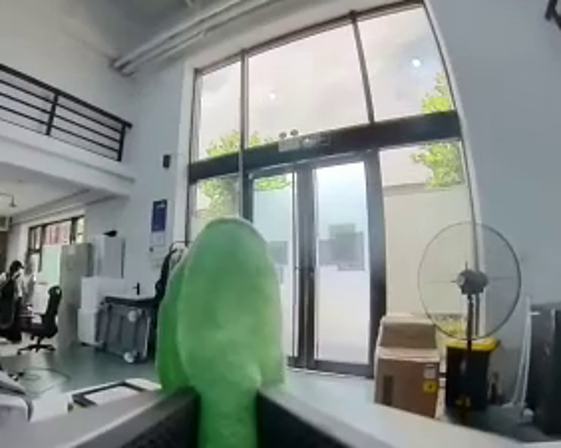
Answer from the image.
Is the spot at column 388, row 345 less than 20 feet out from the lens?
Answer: yep
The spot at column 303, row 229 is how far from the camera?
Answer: 11.6 feet
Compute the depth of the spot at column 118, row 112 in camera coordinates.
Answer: 15.0 feet
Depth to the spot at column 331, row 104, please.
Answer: 12.0 feet
